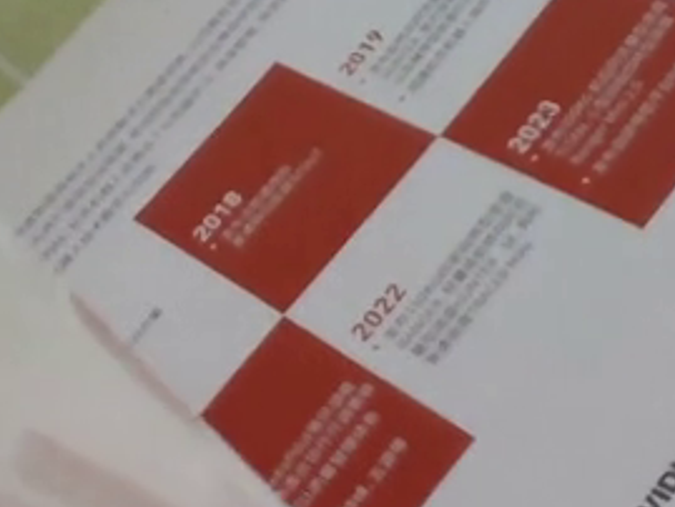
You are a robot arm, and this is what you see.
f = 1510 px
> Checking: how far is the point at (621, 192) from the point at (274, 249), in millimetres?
About 74 mm.
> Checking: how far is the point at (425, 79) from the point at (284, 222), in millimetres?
About 42 mm.
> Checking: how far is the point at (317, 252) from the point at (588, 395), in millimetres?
About 71 mm.
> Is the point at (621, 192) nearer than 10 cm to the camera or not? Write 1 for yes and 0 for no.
0
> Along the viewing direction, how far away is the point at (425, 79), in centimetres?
About 31.4 cm.
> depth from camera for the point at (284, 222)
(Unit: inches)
About 12.3 in.
